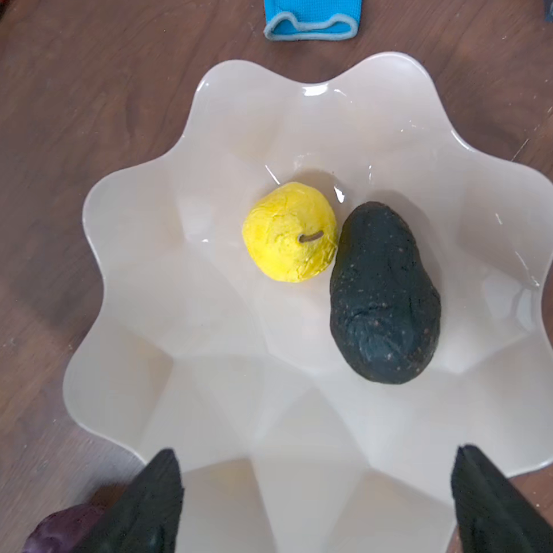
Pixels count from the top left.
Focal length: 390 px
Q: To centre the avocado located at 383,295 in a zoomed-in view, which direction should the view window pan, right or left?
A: Right.
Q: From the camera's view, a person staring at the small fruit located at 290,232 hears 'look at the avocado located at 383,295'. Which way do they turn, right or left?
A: Right.
